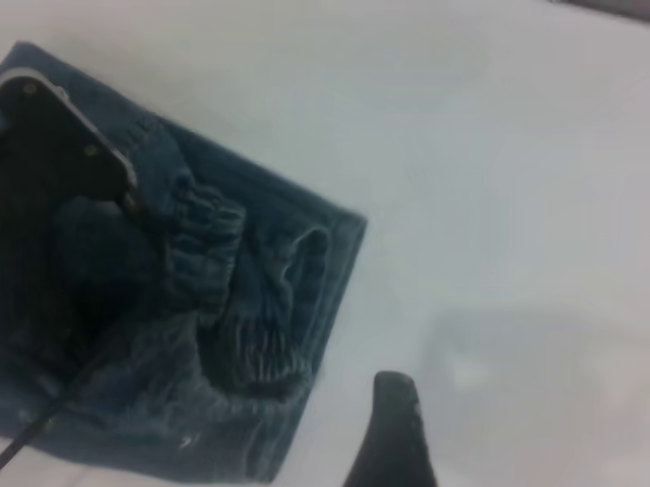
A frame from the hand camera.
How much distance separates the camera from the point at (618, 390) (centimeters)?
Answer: 41.4cm.
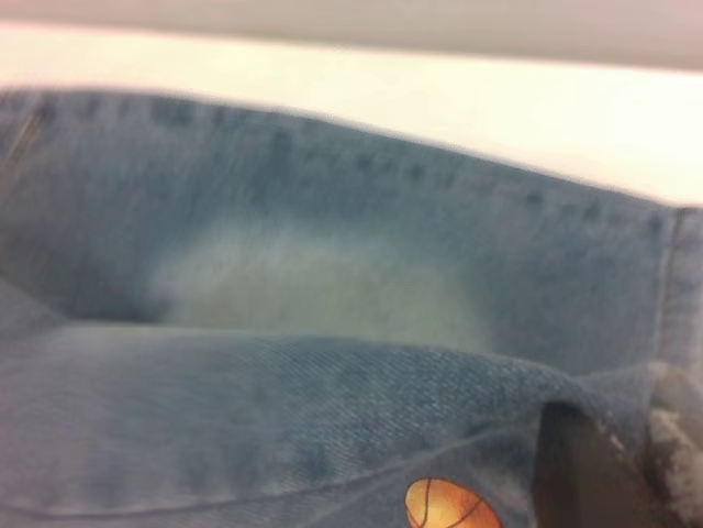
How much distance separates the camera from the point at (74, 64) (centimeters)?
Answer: 47.6cm.
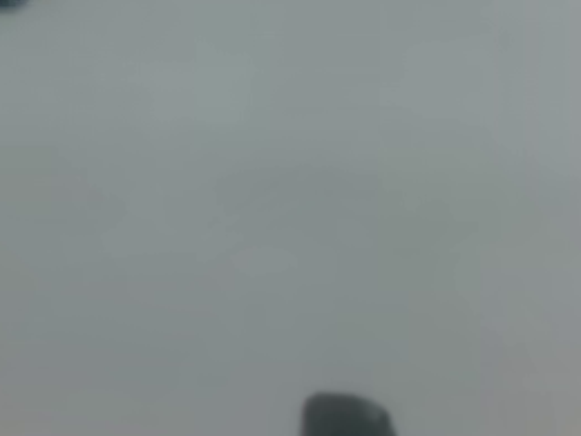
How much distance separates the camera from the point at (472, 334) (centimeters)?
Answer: 45.0cm.
